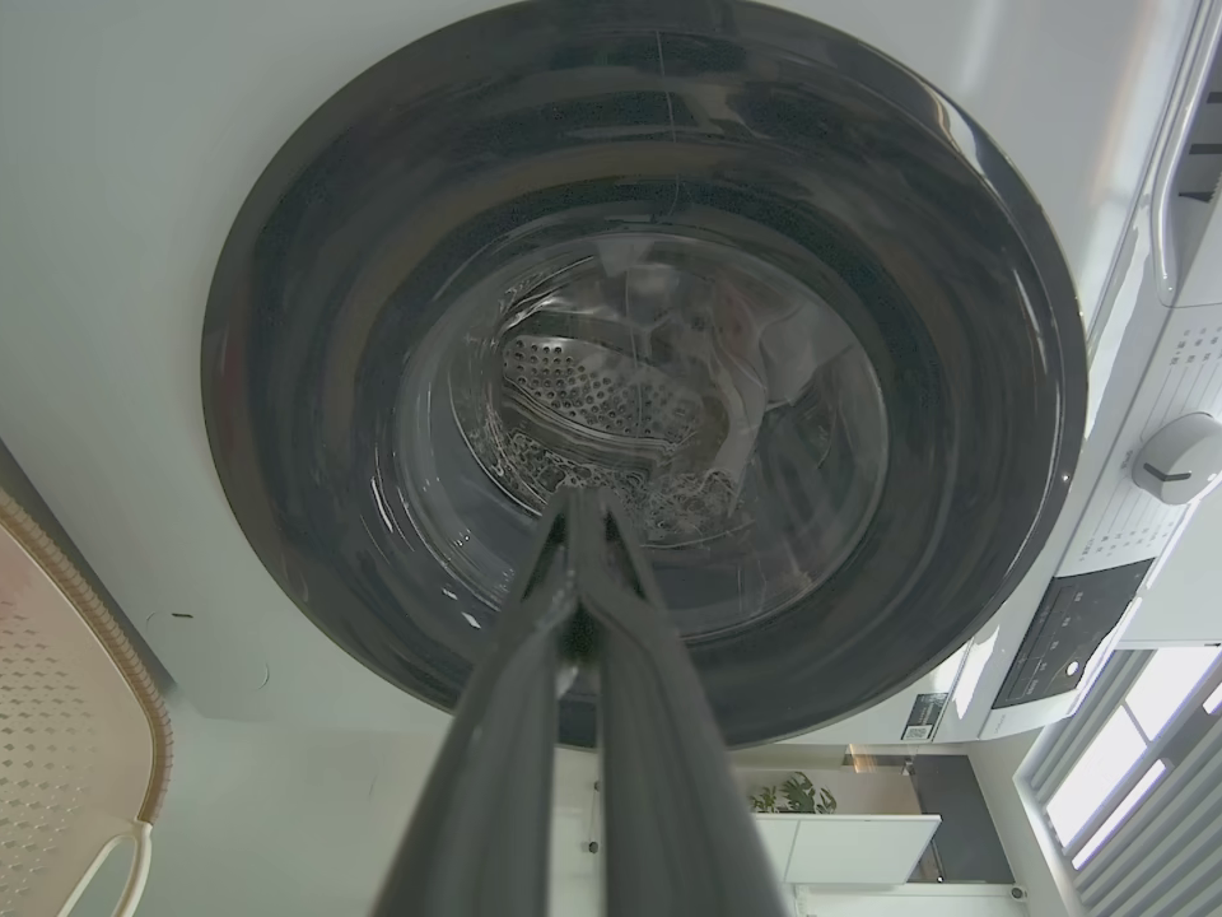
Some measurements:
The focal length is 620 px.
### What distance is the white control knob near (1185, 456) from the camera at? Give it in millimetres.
298 mm

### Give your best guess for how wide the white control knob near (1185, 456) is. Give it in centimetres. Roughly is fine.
5 cm

